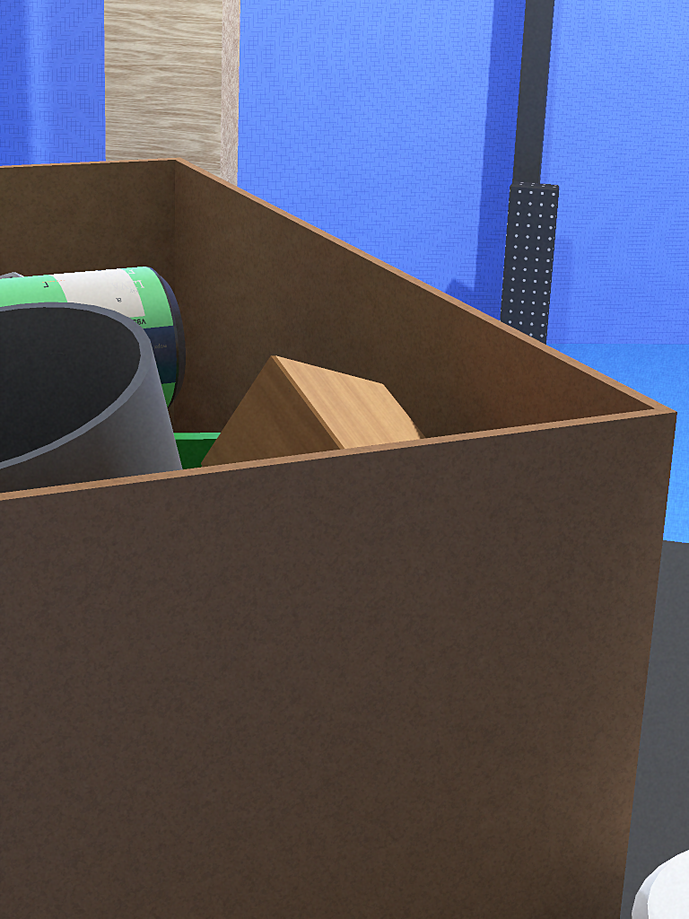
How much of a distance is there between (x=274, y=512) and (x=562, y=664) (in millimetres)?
106

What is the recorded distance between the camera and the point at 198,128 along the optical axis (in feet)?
9.15

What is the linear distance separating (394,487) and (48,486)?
8.5 centimetres

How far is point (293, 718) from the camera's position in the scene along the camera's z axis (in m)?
0.43

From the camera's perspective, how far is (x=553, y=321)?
3499 mm

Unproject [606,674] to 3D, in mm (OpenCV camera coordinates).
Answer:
(74, 60, 474)

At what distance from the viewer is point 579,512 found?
45.0cm

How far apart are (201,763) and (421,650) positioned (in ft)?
0.21

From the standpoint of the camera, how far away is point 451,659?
44.8 centimetres

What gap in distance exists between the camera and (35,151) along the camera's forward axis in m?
3.25

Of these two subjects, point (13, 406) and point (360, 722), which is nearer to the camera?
point (360, 722)

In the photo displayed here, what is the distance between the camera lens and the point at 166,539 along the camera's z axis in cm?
39.8

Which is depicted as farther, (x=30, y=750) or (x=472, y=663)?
(x=472, y=663)

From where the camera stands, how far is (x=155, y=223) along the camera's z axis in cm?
77.3

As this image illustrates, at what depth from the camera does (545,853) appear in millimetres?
487

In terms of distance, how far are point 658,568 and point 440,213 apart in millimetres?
2969

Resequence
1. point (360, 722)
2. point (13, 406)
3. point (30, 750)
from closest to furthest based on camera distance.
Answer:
point (30, 750) → point (360, 722) → point (13, 406)

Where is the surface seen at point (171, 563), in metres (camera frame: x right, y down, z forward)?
(-0.041, 0.025, 0.401)

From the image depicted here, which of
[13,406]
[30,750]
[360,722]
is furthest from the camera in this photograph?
[13,406]

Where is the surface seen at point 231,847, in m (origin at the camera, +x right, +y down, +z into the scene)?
(-0.029, 0.101, 0.437)

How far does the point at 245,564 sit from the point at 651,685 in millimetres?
307

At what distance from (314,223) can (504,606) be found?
2.96m
